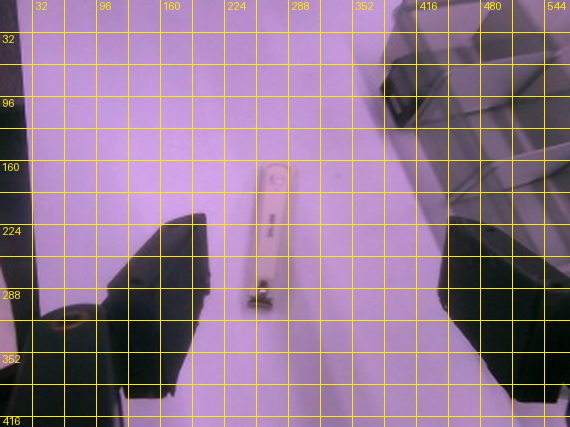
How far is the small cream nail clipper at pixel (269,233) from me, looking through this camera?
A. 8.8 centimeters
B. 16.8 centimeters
B
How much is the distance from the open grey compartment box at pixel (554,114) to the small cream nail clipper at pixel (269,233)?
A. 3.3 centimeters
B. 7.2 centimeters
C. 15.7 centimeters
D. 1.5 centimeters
C
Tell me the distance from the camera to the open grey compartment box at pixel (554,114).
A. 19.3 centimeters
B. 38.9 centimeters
A
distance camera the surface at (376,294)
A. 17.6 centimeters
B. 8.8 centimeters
A
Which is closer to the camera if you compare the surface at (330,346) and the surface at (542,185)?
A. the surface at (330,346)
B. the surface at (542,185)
A
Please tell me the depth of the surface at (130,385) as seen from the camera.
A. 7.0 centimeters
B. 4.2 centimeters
A
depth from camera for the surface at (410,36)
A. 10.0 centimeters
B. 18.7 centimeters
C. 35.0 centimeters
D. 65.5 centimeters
B
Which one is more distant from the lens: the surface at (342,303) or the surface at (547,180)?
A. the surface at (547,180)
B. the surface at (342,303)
A
